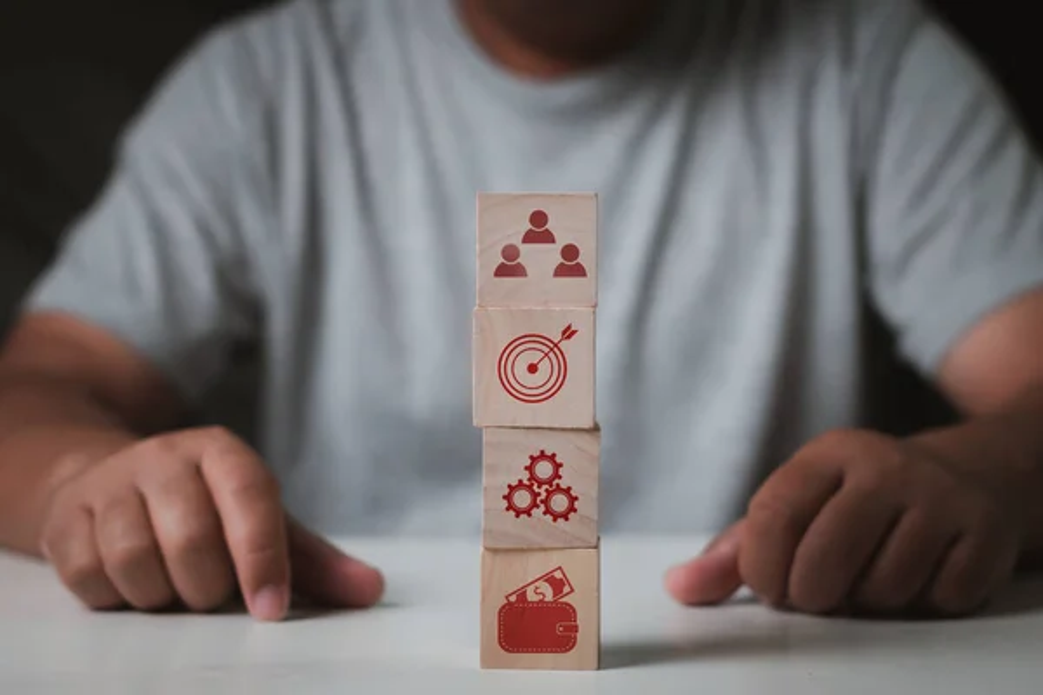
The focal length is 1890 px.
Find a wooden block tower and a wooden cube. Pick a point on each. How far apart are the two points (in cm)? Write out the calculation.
Wooden block tower: pixel (539, 430), depth ≈ 56.3 cm
Wooden cube: pixel (539, 487), depth ≈ 56.2 cm
Offset across the image ≈ 1.7 cm
Depth offset = 56.3 − 56.2 = 0.1 cm
Distance = √(offset across the image² + depth offset²) = √(1.7² + 0.1²) = 1.7 cm
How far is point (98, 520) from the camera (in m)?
0.639
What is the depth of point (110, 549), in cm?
62.7
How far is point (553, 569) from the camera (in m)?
0.567
